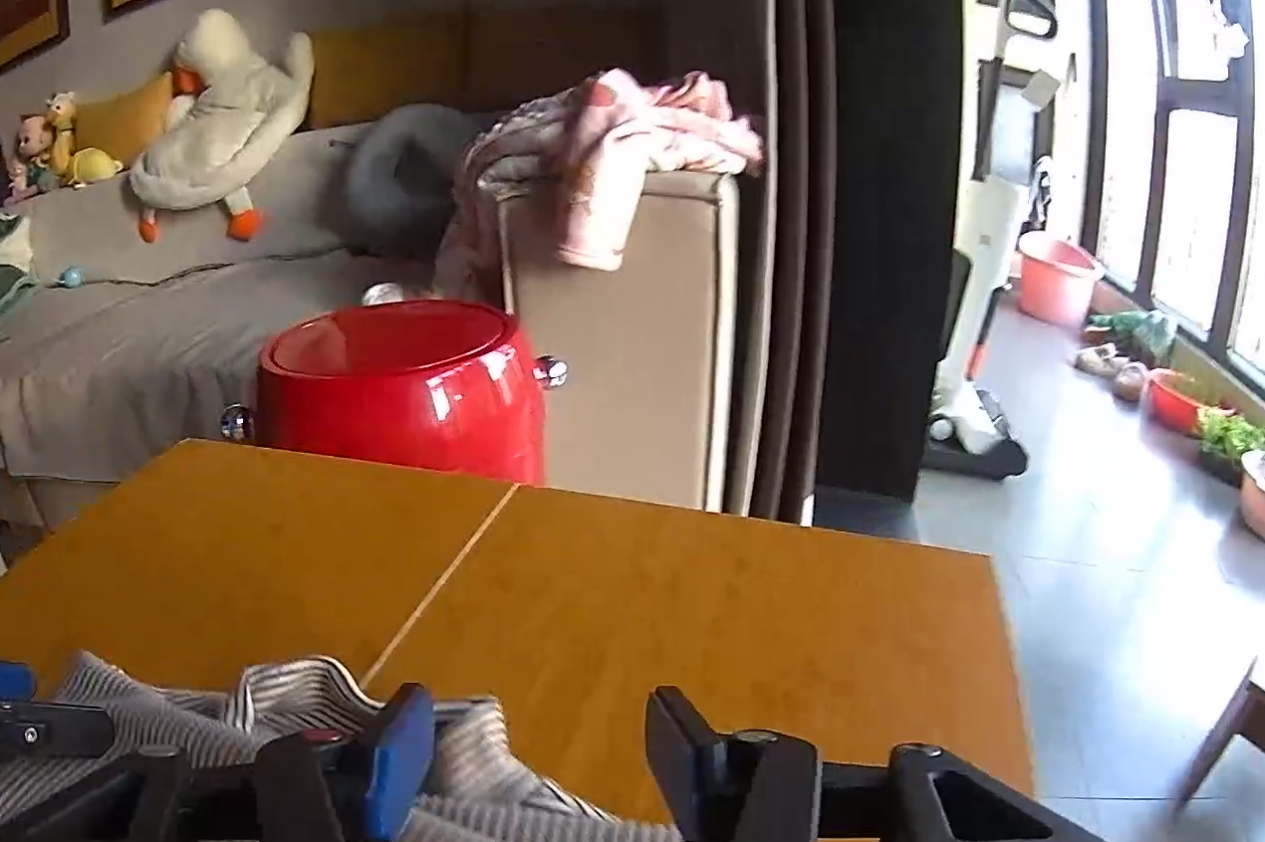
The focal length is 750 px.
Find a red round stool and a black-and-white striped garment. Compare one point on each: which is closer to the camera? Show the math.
Red round stool: at (440, 384), depth ≈ 53.9 cm
Black-and-white striped garment: at (490, 838), depth ≈ 18.3 cm
Depths: 18.3 < 53.9
Closer: black-and-white striped garment
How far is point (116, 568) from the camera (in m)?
0.371
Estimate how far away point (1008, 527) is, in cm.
130.9
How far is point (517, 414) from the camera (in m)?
0.589
